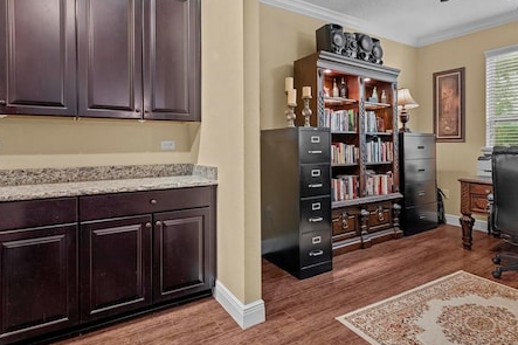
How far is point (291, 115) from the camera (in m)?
3.10
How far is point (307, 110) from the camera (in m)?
3.12
